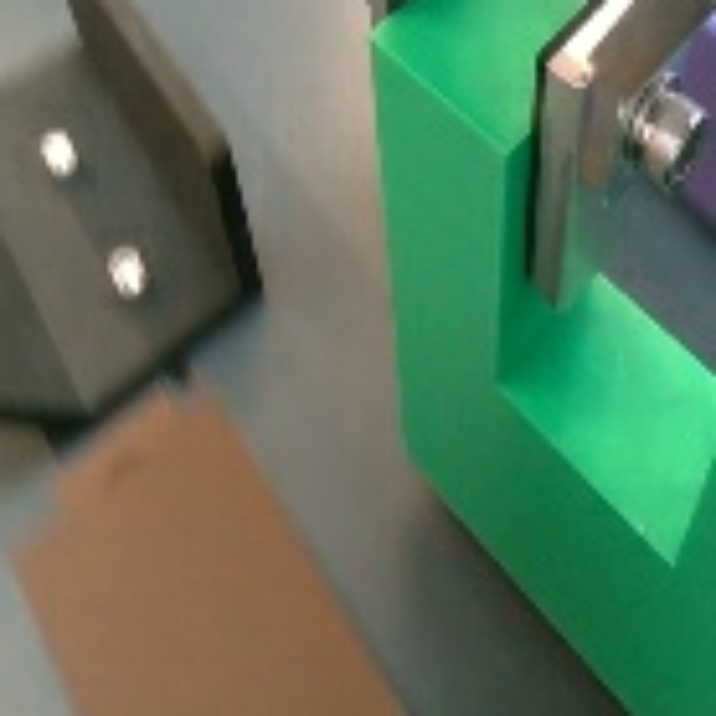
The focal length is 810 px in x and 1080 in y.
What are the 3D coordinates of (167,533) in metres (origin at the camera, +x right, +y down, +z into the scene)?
(-0.024, 0.017, 0.107)

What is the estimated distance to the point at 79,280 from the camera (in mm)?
256

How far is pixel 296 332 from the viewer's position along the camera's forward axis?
24.6 cm

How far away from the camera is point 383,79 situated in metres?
0.135

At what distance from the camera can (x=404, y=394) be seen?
0.638 ft

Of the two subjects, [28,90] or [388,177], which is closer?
[388,177]

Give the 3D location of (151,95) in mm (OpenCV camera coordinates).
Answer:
(-59, -57, 239)

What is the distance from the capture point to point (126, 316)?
0.248 m

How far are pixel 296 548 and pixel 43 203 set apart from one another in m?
0.201

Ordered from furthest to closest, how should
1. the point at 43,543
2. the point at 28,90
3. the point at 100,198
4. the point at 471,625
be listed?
the point at 28,90 > the point at 100,198 > the point at 471,625 > the point at 43,543

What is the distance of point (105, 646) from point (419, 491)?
0.126 metres

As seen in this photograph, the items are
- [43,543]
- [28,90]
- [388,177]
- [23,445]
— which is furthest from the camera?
[28,90]

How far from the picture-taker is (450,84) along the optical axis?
0.404 ft

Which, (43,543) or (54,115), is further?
(54,115)

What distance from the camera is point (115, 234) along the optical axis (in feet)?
0.864

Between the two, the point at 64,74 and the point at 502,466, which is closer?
the point at 502,466

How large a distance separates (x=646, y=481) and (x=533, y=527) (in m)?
0.036

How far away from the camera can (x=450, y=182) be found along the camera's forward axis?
13.2 centimetres

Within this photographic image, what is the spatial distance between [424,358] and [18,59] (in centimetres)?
21.9

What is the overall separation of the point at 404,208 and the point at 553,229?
34 mm

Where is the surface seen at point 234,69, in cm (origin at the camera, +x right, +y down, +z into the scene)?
(-4.5, -8.0, 30.4)

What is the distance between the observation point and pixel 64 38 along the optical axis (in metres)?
0.322

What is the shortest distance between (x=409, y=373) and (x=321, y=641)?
93 millimetres
